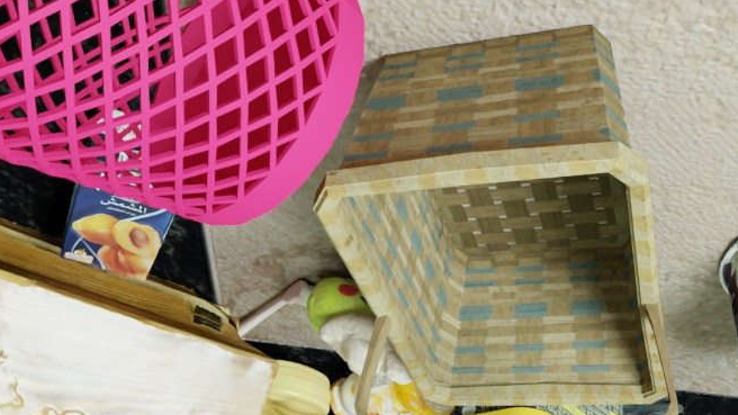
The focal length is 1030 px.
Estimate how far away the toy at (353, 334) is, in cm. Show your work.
Edge pixels: (321, 279), (384, 384)
Actual size: about 8.3 cm
Apparent size = sqrt((384 - 321)^2 + (384 - 279)^2) = 122 px
Distance from the camera = focal length * actual size / apparent size = 1030 * 8.3 / 122 = 70.1 cm
